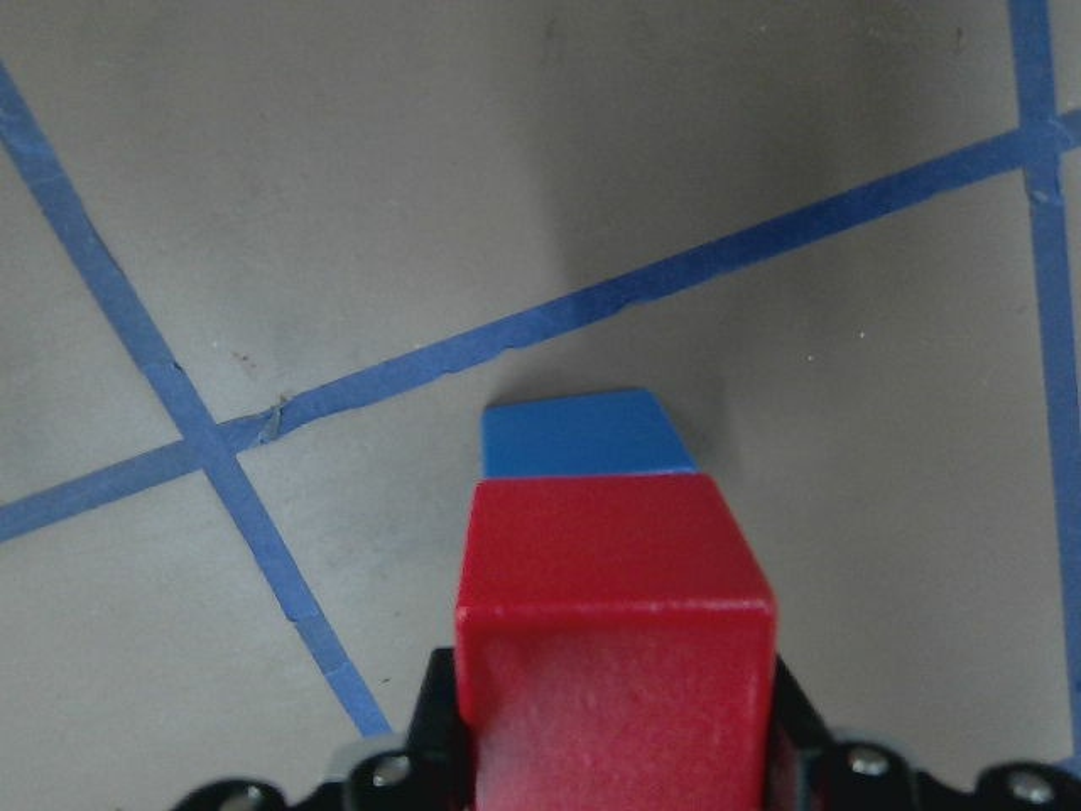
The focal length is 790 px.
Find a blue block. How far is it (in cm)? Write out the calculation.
Location: (583, 436)
Endpoints: (482, 438), (676, 430)
Size in pixels = sqrt((676 - 482)**2 + (438 - 430)**2) = 194 px
Physical size ~ 4.9 cm
Depth = focal length * physical size / size in pixels = 790 * 4.9 / 194 = 20.0 cm
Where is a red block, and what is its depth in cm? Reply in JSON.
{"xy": [608, 644], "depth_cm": 11.8}
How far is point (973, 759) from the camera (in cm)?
29.0
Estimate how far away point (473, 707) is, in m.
0.122
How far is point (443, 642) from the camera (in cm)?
24.8
